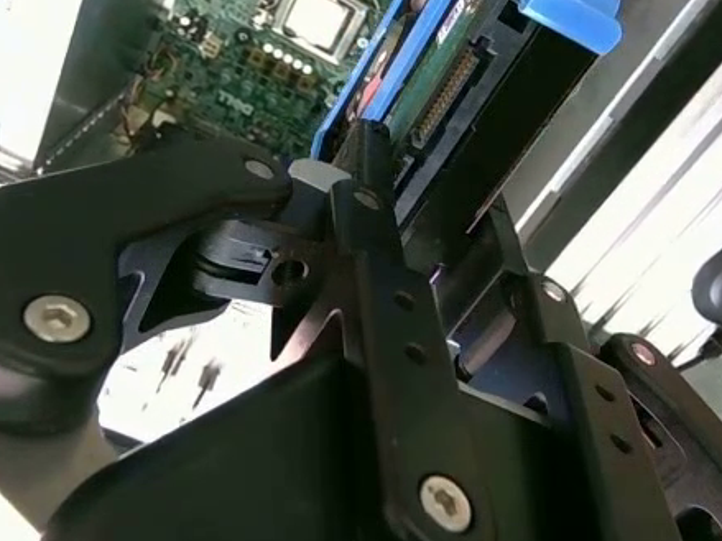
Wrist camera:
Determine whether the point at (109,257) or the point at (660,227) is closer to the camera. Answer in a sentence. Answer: Between the point at (109,257) and the point at (660,227), the one more in the foreground is the point at (109,257).
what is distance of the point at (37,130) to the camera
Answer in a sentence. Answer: In this image, the depth of the point at (37,130) is roughly 327mm.
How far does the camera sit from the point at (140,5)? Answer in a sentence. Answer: The distance from the camera to the point at (140,5) is 387mm.
